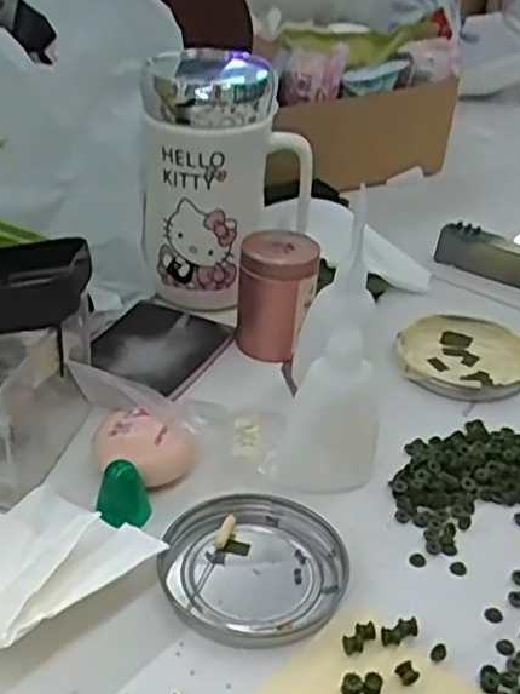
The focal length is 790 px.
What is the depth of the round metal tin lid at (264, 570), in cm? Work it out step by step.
Opposite edges: (156, 568), (349, 568)
Actual size ≈ 8.3 cm
Apparent size = 349 − 156 = 193 px
Depth = focal length × actual size ÷ apparent size = 790 × 8.3 ÷ 193 = 34.0 cm
